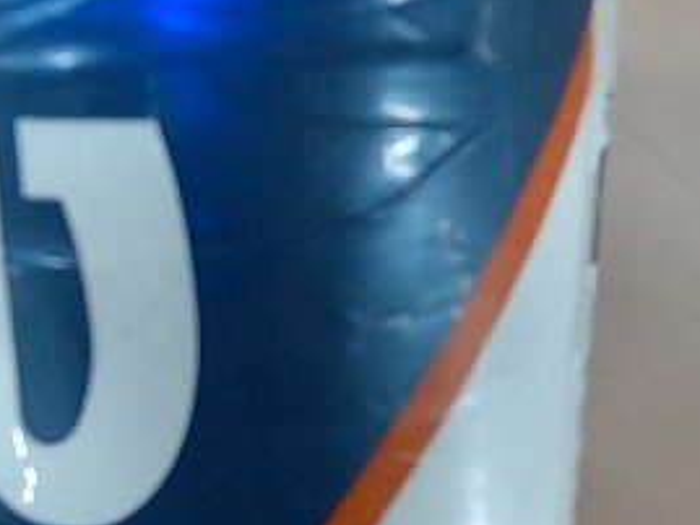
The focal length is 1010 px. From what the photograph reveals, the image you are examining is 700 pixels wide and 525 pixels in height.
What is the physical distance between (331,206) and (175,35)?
16 mm

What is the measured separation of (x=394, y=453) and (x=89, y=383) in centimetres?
2.5

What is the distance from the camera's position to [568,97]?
0.09m

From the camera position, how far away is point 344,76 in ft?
0.24

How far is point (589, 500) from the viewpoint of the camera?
0.20 meters

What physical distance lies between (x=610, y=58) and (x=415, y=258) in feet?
0.32

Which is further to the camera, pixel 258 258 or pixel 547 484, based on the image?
pixel 547 484

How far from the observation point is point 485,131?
3.18 inches

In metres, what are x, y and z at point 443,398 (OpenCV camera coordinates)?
(0.008, 0.011, 0.082)

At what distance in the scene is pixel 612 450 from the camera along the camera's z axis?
20.3 centimetres

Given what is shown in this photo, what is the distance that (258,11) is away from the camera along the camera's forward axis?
0.07 m

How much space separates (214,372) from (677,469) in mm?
152

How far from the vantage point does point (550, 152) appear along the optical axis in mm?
85

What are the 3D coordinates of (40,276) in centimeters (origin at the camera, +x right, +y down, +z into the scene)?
(-2.4, 0.1, 7.6)

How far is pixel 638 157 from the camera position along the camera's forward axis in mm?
193

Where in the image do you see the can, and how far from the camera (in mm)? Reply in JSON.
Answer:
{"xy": [235, 372], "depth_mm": 77}
